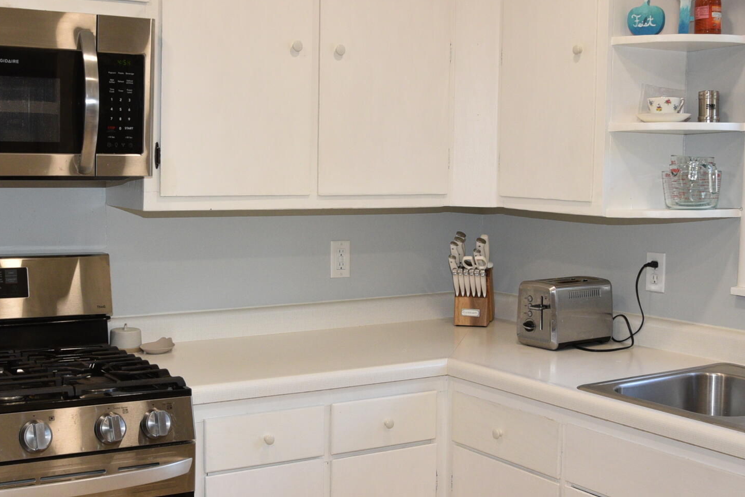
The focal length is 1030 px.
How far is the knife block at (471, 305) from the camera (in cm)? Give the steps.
Edge pixels: (481, 270), (481, 326)
Physical size ≈ 18.8 cm
Size in pixels = 326 - 270 = 56 px
Depth = focal length × physical size / size in pixels = 1030 × 18.8 / 56 = 345.8 cm
